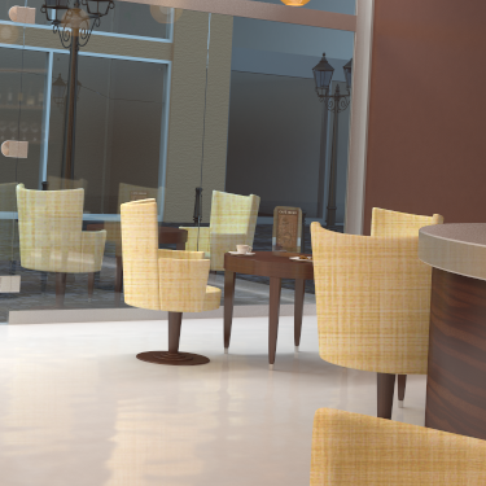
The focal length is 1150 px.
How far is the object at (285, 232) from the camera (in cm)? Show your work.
Edges: (288, 206), (286, 252)
Physical span ≈ 30.9 cm
Span in pixels = sqrt((288 - 286)^2 + (252 - 206)^2) = 46 px
Distance = focal length * physical span / span in pixels = 1150 * 30.9 / 46 = 772.5 cm
